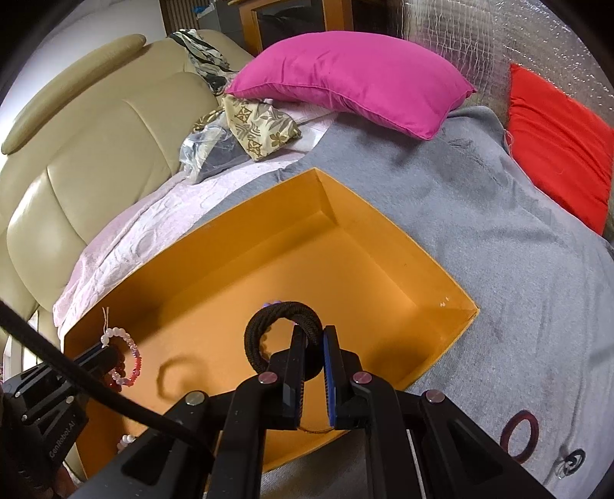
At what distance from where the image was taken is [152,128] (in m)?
0.359

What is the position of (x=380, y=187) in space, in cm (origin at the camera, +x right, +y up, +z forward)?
(9.4, 11.2, 29.8)

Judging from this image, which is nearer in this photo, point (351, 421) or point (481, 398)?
point (351, 421)

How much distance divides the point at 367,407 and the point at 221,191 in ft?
1.217

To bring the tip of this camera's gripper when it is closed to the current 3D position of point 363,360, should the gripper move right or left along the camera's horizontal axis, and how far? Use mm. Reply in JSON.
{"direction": "right", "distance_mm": 41}

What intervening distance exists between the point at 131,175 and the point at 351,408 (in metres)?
0.539

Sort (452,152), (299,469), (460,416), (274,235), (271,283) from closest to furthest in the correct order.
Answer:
1. (460,416)
2. (299,469)
3. (271,283)
4. (274,235)
5. (452,152)

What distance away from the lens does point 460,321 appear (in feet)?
0.474

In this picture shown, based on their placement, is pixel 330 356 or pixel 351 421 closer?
pixel 351 421

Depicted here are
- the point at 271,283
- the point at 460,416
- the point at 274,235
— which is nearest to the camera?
the point at 460,416

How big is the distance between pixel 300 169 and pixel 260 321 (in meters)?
0.286

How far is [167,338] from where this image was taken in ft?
0.674

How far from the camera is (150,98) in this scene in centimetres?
34.4

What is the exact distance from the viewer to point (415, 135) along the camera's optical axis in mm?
203

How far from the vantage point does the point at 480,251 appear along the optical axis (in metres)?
0.227

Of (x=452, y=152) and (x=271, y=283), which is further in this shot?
(x=452, y=152)

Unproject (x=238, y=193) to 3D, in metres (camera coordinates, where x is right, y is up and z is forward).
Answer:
(-0.101, 0.108, 0.309)

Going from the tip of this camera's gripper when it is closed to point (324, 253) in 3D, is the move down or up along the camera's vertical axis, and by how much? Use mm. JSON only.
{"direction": "up", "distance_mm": 53}

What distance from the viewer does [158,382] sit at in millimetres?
180

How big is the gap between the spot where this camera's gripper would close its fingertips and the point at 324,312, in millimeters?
76

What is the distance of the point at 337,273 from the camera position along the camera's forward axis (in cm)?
22.5

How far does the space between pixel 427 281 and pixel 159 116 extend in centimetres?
58.8

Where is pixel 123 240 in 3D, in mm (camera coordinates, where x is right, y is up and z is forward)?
(-345, 55, 333)

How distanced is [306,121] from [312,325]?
0.415 m

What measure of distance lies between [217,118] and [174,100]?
154 mm

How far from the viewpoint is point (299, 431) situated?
151 millimetres

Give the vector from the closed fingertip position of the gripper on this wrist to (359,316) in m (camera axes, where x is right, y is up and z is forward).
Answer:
(0.041, -0.003, 0.069)
